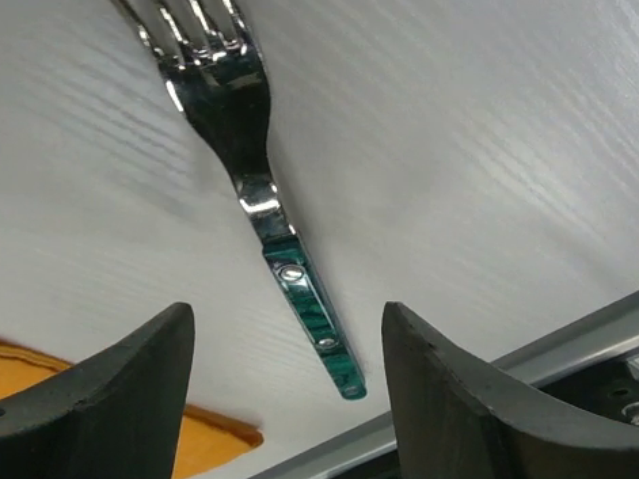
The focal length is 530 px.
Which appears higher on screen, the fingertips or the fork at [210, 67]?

the fork at [210, 67]

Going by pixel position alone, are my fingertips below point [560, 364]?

no

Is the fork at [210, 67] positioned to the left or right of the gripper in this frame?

left

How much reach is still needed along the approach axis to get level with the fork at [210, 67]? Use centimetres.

2.9 centimetres

